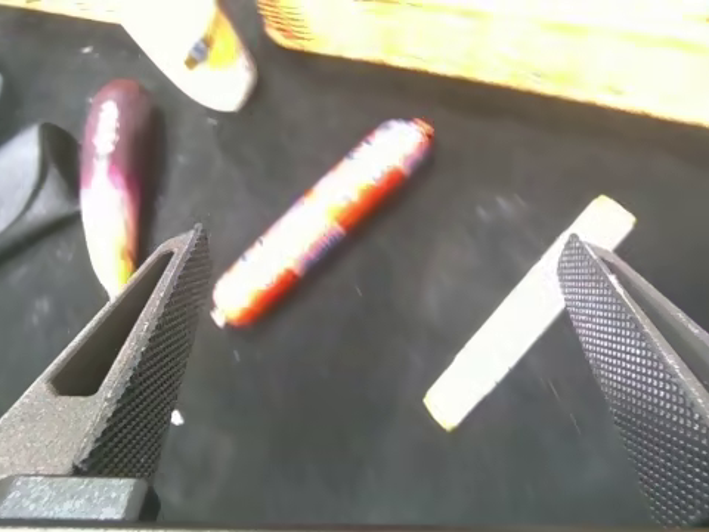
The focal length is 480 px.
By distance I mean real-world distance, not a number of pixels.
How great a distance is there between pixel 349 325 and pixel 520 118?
166 millimetres

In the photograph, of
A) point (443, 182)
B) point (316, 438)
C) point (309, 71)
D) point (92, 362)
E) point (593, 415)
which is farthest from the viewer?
point (309, 71)

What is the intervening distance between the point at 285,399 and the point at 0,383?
0.715ft

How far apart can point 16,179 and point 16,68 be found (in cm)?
15.3

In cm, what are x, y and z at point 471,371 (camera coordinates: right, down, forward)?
(6.4, 5.7, 26.1)

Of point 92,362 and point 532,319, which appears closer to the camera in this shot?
point 92,362

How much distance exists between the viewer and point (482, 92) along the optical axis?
1.021ft

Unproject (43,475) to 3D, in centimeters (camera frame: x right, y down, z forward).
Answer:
(-4.3, 2.9, 6.5)

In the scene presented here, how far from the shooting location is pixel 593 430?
0.797ft

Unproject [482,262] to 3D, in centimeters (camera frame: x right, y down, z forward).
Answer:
(7.4, -0.2, 28.1)

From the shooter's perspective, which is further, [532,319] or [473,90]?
[473,90]

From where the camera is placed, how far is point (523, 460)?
0.247m

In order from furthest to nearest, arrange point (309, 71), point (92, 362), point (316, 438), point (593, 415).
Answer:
point (309, 71) > point (316, 438) > point (593, 415) > point (92, 362)

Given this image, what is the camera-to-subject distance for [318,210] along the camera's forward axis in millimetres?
289

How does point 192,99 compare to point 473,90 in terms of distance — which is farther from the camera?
point 192,99

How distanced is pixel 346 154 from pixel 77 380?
26.0 cm

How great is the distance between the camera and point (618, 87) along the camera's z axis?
276 mm

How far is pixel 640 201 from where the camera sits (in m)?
0.268

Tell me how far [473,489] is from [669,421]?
18.7 cm

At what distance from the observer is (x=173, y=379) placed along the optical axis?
102mm

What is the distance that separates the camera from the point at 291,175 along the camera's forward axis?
32.8 centimetres

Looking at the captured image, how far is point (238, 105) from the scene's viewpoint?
0.355m

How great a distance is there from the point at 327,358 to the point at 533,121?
19.2 cm
